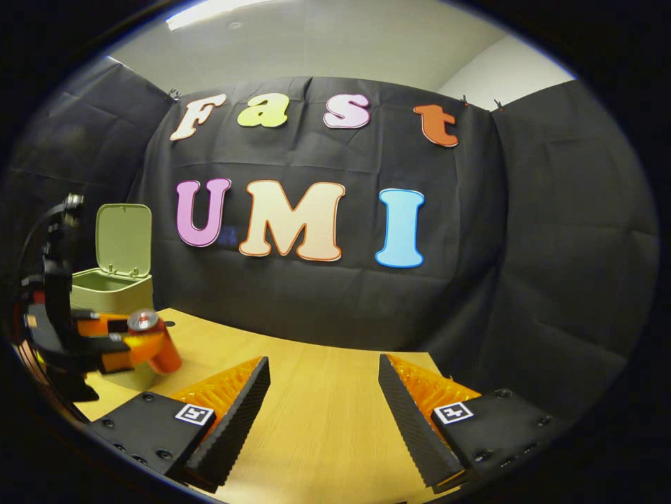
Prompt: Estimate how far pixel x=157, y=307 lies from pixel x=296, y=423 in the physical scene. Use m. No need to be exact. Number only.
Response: 0.97

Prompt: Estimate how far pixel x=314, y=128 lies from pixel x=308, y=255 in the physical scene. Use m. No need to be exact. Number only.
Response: 0.61

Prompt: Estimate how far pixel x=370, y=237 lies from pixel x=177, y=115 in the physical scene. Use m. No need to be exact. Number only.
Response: 1.37

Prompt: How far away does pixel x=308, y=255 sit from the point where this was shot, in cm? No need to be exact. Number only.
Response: 79

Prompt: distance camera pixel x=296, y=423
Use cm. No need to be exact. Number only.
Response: 34

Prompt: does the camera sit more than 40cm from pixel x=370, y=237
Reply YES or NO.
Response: YES

